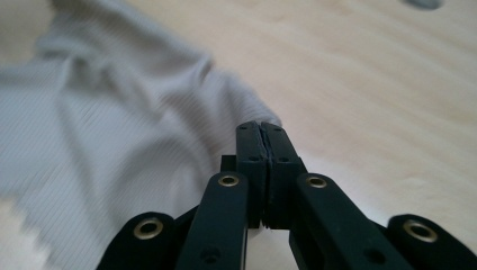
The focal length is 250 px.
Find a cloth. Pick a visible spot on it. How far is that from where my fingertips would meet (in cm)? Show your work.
Where the fingertips would meet: at (257, 149), depth ≈ 11.2 cm
Cloth: at (123, 110), depth ≈ 17.3 cm
Forward = object depth − fingertip depth = 17.3 − 11.2 = 6.1 cm
Right of the fingertips ≈ -9.1 cm
Down from the fingertips ≈ -2.4 cm
Total distance = √(forward² + right² + down²) = √(6.1² + (-9.1)² + (-2.4)²) = 11.2 cm
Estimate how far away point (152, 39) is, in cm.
16.8
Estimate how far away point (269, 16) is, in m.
0.244
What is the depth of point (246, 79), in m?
0.201
